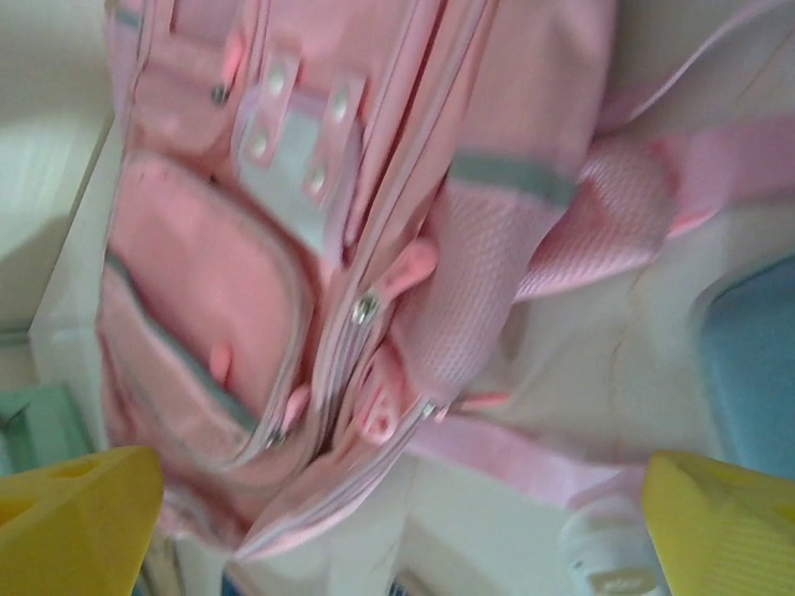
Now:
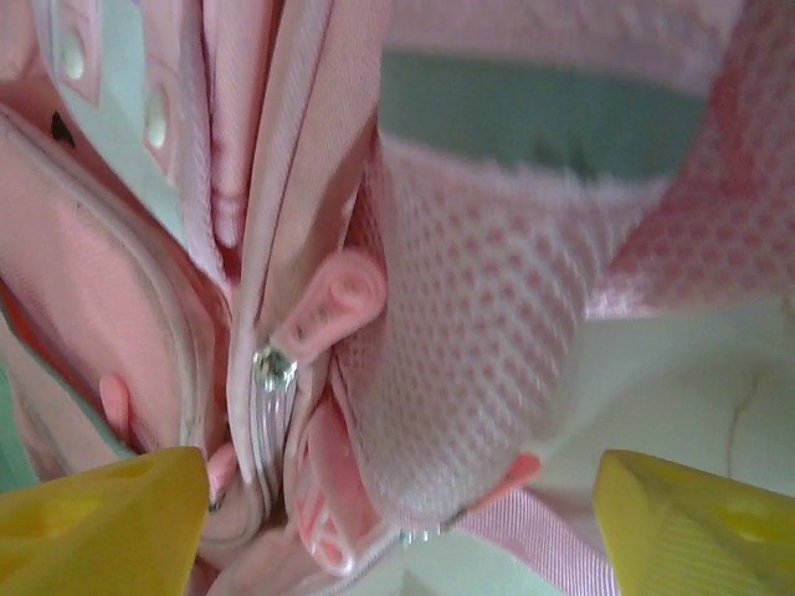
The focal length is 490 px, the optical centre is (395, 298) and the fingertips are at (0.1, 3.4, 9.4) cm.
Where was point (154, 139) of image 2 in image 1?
[314, 186]
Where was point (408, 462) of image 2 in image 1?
[446, 341]
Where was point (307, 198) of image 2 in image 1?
[403, 214]
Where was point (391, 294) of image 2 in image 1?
[442, 256]
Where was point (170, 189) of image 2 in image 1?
[319, 213]
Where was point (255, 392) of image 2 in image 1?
[345, 331]
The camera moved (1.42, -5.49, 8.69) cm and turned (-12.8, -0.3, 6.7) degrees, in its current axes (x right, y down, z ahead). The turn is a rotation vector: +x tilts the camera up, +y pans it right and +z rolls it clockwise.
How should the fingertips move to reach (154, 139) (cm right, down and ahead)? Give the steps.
In image 1: (314, 186)
Lens distortion: small
Corrected for the turn = (314, 186) rotated by (12.8, 0.3, -6.7) degrees = (290, 74)
Disparity in x = 290 − 154 = 136 px
Pixels from centre = 290 − 395 = -105 px
Depth = (focal length × move right − pixels from centre × move ahead) ÷ disparity = (490 × 1.42 − (-105) × 8.69) ÷ 136 = (695.8 − (-912.45)) ÷ 136 = 1608.25 ÷ 136 = 11.8 cm
Right of the camera = (x − centre x) × depth ÷ focal length = (154 − 395) × 11.8 ÷ 490 = -5.8 cm
Down from the camera = (y − centre y) × depth ÷ focal length = (139 − 298) × 11.8 ÷ 490 = -3.8 cm
Offset = (right, down, depth) − fingertips = (-5.8, -3.8, 11.8) − (0.1, 3.4, 9.4) = (-5.9, -7.2, 2.4) cm
Between the fingers? no
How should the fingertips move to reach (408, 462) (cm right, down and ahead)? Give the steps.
In image 1: (446, 341)
Lens distortion: small
Corrected for the turn = (446, 341) rotated by (12.8, 0.3, -6.7) degrees = (447, 225)
Disparity in y = 225 − 462 = -237 px
Pixels from centre = 225 − 298 = -73 px
Depth = (focal length × move down − pixels from centre × move ahead) ÷ disparity = (490 × (-5.49) − (-73) × 8.69) ÷ (-237) = (-2690.1 − (-634.37)) ÷ (-237) = -2055.73 ÷ (-237) = 8.7 cm
Right of the camera = (x − centre x) × depth ÷ focal length = (408 − 395) × 8.7 ÷ 490 = 0.2 cm
Down from the camera = (y − centre y) × depth ÷ focal length = (462 − 298) × 8.7 ÷ 490 = 2.9 cm
Offset = (right, down, depth) − fingertips = (0.2, 2.9, 8.7) − (0.1, 3.4, 9.4) = (0.1, -0.5, -0.7) cm
Between the fingers? yes
